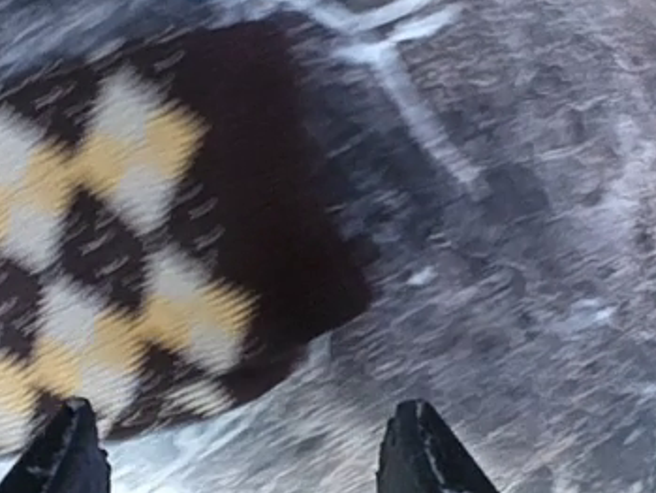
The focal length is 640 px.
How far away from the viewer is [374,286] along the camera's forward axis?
0.535 feet

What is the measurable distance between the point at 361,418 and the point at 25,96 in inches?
4.51

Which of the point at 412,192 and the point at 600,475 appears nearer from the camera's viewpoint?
the point at 412,192

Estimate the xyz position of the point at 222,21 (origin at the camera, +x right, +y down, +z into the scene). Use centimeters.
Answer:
(-2.5, -5.5, 14.8)

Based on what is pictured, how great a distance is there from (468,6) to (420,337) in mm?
88

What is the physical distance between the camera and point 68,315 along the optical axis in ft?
0.442

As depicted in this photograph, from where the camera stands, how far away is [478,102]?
0.537ft

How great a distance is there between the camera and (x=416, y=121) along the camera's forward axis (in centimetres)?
16.1

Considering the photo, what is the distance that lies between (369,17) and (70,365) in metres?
0.111

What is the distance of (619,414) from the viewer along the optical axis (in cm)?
18.4

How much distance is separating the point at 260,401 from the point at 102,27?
101 millimetres

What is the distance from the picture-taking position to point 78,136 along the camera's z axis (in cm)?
12.8

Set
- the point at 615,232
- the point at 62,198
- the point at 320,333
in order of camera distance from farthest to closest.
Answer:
the point at 615,232 → the point at 320,333 → the point at 62,198

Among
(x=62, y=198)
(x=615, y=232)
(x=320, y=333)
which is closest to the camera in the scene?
(x=62, y=198)

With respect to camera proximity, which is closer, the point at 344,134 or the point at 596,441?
the point at 344,134

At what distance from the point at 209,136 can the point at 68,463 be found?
84mm

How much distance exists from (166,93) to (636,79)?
0.443 ft

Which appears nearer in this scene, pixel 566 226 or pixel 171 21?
pixel 171 21

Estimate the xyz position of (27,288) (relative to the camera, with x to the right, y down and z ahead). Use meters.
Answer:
(-0.066, 0.010, 0.131)

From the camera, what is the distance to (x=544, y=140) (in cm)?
16.9

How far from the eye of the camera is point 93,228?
132mm

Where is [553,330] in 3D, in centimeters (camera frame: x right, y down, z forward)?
(6.4, 2.4, 17.5)

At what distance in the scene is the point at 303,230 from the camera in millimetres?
151
